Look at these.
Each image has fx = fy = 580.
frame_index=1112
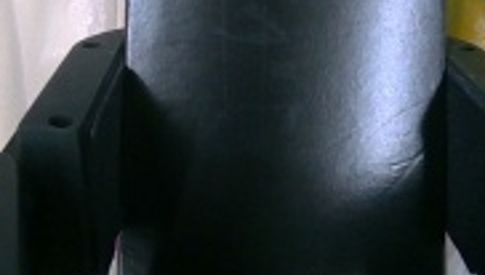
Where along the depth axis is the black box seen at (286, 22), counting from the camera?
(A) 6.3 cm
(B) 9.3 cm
B
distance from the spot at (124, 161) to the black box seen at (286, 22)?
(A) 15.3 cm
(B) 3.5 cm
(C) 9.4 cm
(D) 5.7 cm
B
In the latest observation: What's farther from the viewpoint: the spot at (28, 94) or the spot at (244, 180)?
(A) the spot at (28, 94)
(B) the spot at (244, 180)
A
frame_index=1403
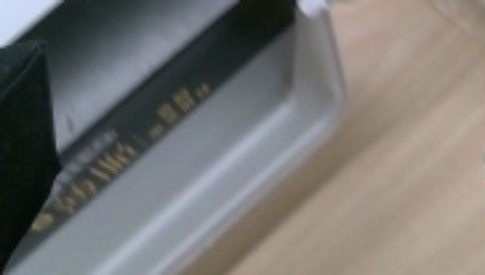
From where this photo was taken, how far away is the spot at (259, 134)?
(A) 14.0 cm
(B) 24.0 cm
B
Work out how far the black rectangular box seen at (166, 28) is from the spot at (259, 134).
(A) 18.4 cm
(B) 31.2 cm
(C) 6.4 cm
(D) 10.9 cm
C
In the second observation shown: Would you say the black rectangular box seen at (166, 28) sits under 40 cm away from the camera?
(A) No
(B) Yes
B
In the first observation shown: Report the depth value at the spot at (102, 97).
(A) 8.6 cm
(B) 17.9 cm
A
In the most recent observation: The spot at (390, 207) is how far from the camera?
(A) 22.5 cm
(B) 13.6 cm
A
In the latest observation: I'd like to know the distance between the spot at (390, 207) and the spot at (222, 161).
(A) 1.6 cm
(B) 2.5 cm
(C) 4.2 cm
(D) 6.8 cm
D
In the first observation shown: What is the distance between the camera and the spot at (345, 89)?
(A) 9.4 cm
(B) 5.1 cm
A
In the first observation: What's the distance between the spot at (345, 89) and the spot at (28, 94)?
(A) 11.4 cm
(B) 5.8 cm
A
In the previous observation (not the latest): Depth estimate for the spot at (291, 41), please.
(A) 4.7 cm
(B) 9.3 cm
B
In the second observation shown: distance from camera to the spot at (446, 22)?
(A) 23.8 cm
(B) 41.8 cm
A
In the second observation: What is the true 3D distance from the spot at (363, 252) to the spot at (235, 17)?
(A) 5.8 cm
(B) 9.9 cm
B
